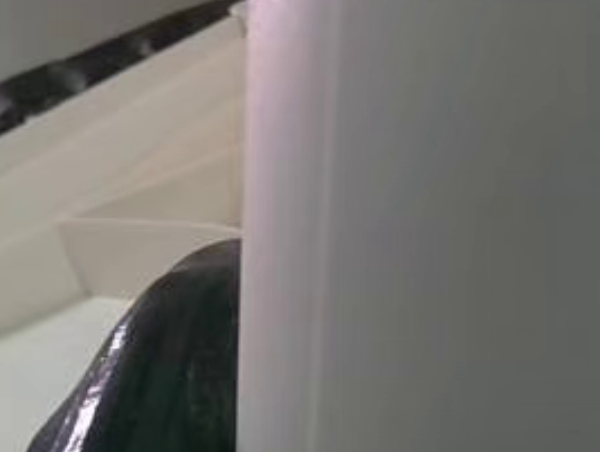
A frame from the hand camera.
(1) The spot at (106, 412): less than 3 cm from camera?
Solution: No.
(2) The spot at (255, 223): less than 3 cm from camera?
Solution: No.
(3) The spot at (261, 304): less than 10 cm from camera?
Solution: Yes.
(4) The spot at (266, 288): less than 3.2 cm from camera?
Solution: No.
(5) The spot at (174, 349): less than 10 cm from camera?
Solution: Yes.
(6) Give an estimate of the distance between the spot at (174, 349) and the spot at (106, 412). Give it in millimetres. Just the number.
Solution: 6
